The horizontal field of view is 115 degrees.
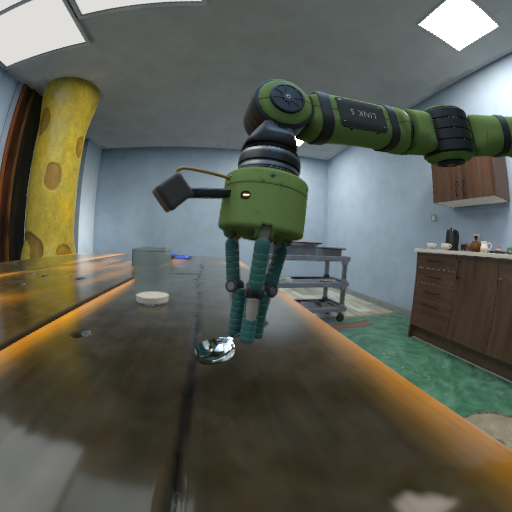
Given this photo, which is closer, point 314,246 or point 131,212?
point 314,246

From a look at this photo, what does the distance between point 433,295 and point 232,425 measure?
243.7cm

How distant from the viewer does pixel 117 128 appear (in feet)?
12.40

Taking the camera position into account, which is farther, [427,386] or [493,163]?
[493,163]

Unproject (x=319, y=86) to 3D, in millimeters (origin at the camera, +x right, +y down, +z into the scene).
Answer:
(795, -2123, 2656)

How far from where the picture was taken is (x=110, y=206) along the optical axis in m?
4.81

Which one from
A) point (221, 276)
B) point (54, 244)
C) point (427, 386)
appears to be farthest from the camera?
point (54, 244)

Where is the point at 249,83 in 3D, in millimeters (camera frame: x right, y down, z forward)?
(-81, -2160, 2707)

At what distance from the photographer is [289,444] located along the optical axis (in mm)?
138

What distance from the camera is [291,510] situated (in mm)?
83

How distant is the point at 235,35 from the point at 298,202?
2.62m

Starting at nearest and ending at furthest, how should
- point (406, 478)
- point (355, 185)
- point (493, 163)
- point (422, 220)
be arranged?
point (406, 478)
point (493, 163)
point (422, 220)
point (355, 185)

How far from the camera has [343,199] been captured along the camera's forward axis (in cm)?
486.4

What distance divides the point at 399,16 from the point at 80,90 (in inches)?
138.11

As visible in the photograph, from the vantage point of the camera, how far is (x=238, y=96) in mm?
3036

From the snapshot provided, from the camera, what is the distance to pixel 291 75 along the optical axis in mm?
2483

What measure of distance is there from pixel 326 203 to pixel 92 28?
17.604 ft

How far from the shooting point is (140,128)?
391.1 centimetres

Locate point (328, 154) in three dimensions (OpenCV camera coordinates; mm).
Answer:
(1590, -2226, 5166)

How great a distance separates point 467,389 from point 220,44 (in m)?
3.59

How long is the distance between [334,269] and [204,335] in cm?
518.2

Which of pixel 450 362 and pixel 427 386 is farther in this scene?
pixel 450 362

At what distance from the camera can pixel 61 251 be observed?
7.802 feet
